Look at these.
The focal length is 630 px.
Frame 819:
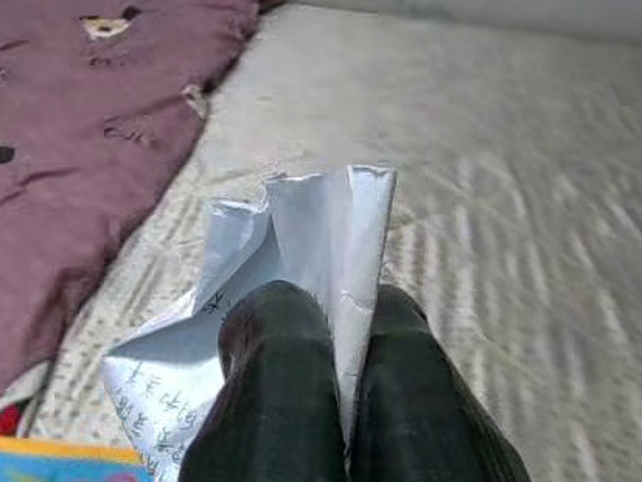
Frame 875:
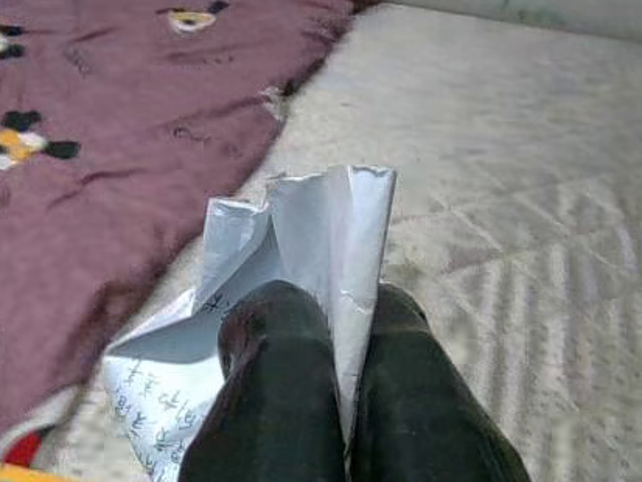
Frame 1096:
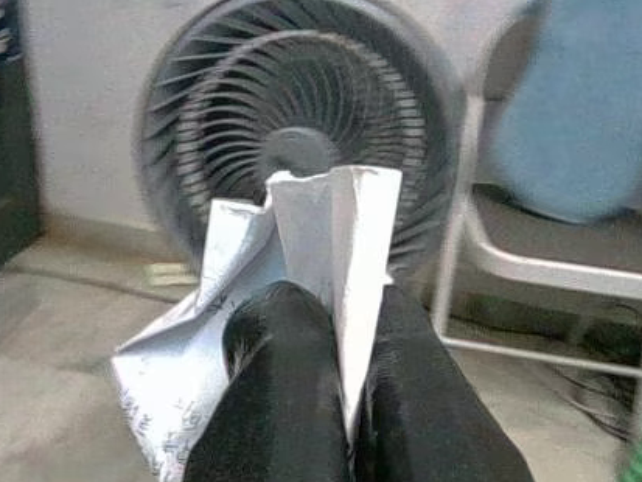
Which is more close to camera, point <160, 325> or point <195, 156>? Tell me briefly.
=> The closer one is point <160, 325>.
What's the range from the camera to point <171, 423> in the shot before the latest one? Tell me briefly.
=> Around 122 mm.
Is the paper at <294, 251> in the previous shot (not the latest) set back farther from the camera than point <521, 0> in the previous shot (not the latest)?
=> Nope.
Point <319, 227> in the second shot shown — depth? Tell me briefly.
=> 97 mm or so.
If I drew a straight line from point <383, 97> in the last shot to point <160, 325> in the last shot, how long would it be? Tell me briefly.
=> About 392 mm apart.
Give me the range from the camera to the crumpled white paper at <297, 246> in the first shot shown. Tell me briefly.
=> 110 mm from the camera.
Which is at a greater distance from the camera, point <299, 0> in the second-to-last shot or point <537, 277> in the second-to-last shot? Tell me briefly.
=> Point <299, 0> in the second-to-last shot.
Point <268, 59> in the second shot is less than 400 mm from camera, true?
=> Nope.
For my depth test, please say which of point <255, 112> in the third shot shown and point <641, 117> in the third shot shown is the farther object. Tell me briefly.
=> I think point <641, 117> in the third shot shown.
